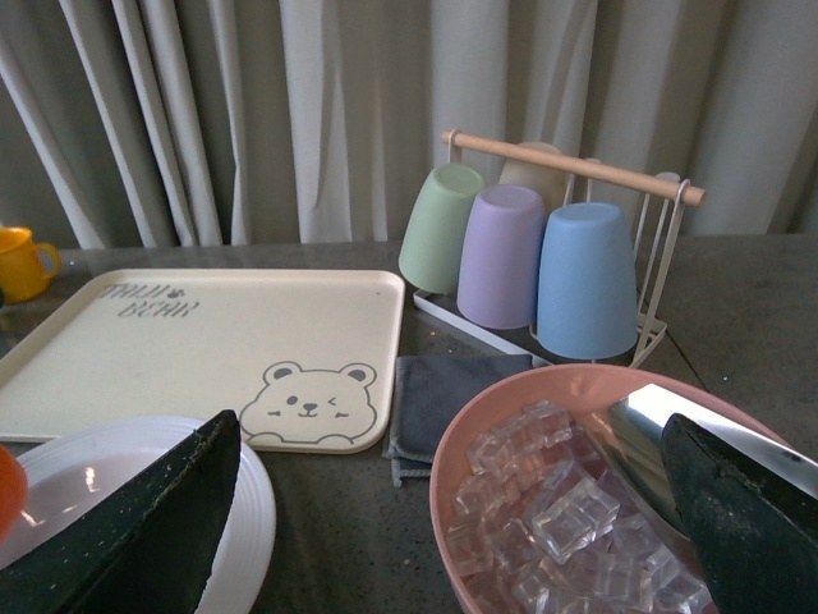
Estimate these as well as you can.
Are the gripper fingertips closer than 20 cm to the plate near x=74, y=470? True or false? False.
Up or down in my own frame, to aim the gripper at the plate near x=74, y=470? Down.
